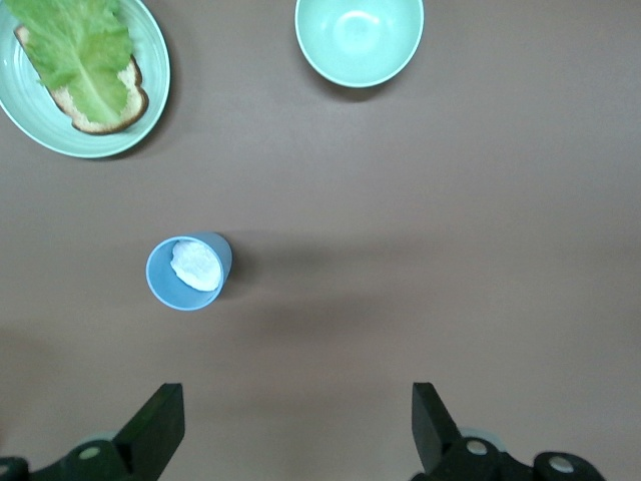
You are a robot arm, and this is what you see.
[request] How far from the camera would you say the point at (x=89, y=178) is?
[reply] 480 millimeters
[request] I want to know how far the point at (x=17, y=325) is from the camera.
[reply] 513 millimeters
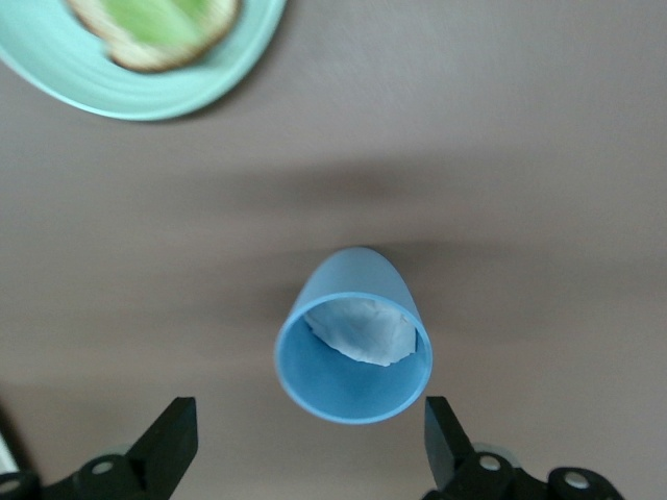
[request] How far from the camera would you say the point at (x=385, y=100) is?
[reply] 260 millimeters
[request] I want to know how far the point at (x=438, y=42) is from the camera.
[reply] 247 millimeters
